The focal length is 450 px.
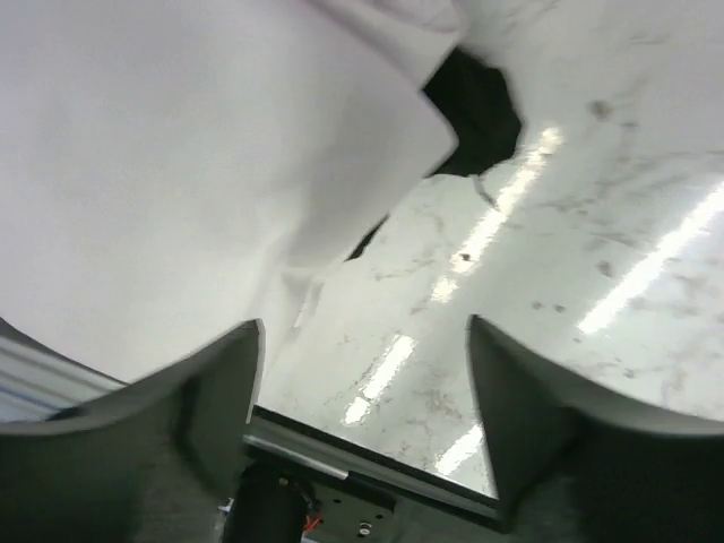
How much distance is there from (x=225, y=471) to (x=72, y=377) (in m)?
0.306

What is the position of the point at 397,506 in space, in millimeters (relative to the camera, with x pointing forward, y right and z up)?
(388, 26, -205)

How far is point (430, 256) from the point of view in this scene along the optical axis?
0.247m

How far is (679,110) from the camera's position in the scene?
0.629 feet

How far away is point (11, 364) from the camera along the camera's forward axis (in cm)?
34.6

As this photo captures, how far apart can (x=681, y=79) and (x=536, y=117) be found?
2.32 inches

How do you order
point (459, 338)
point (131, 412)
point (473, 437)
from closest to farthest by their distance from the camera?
point (131, 412) → point (459, 338) → point (473, 437)

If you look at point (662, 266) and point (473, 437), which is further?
point (473, 437)

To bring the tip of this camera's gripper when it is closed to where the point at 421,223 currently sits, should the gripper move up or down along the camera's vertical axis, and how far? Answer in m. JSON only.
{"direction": "up", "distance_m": 0.045}

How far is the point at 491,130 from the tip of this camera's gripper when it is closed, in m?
0.112

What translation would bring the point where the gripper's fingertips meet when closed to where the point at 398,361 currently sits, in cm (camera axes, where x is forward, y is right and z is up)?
(14.4, 2.2, -4.0)

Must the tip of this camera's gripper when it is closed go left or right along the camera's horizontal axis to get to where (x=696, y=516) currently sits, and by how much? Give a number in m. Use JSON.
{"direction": "right", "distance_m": 0.040}

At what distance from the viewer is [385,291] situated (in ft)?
0.865

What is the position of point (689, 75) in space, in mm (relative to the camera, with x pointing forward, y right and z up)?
(184, 135, 83)

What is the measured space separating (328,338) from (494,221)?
130 millimetres

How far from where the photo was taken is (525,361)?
0.340 ft

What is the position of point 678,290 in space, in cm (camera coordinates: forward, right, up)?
(23.9, 16.9, -0.9)

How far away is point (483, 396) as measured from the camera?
13.2 centimetres

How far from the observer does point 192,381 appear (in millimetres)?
92

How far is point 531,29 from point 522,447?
166 mm

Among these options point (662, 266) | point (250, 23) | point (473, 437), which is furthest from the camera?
point (473, 437)

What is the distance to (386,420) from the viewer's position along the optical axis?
32.7 centimetres

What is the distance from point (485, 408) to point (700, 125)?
167 millimetres

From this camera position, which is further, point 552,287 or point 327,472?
point 327,472

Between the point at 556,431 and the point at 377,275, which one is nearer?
the point at 556,431

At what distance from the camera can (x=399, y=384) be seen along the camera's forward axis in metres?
0.305

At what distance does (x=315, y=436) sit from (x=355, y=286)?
0.151 meters
